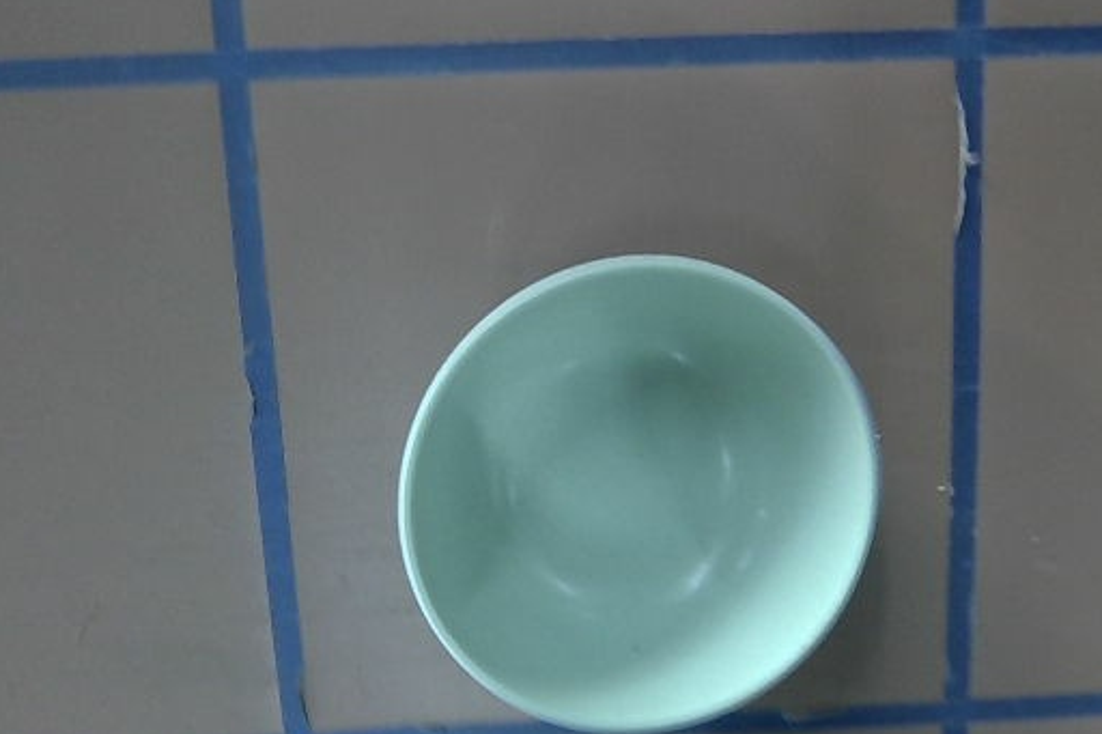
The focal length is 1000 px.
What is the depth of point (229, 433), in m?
0.344
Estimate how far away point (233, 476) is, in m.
0.346
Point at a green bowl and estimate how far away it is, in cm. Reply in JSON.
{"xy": [642, 463], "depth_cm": 34.2}
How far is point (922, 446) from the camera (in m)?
0.354
